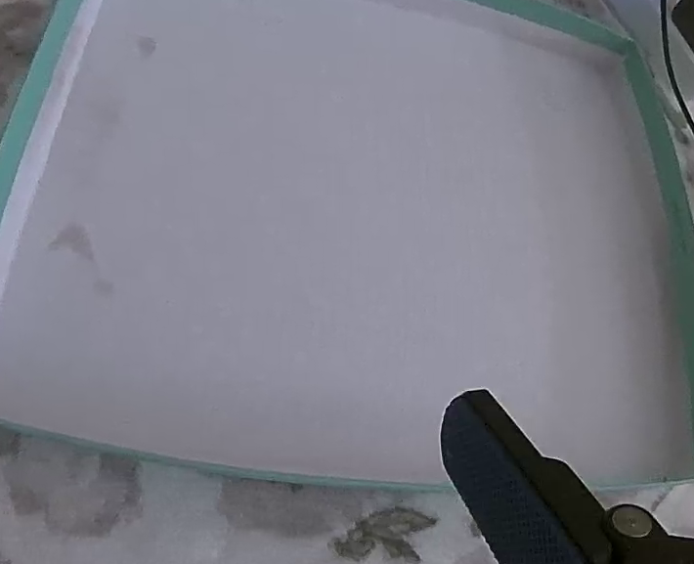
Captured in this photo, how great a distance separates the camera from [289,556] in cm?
18.3

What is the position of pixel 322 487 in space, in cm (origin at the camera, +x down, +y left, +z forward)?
(6.8, 0.6, 19.4)

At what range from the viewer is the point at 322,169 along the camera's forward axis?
236 mm

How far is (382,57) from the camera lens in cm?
26.9

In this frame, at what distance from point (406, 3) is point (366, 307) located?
0.537 ft

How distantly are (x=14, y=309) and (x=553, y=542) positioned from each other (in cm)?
17.7

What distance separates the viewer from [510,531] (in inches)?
3.48

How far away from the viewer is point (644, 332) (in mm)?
259

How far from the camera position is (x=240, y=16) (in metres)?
0.25

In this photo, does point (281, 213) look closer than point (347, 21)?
Yes

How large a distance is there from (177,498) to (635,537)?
0.15m

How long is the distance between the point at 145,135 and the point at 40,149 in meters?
0.04

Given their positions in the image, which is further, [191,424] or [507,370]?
[507,370]

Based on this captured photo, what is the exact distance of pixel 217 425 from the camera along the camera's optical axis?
190mm

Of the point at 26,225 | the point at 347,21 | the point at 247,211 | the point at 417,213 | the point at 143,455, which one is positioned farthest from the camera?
the point at 347,21

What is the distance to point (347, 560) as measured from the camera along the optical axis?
18.8 cm

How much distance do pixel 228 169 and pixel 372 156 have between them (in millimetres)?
61

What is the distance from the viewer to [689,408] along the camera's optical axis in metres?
0.24

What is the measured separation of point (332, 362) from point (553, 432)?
0.317ft

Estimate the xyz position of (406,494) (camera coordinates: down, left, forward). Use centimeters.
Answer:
(7.3, -2.3, 20.2)

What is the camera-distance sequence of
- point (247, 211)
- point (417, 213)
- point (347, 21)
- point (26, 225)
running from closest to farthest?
point (26, 225)
point (247, 211)
point (417, 213)
point (347, 21)

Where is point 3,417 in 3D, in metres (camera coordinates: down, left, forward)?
(0.047, 0.107, 0.167)

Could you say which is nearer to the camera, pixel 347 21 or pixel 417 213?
pixel 417 213
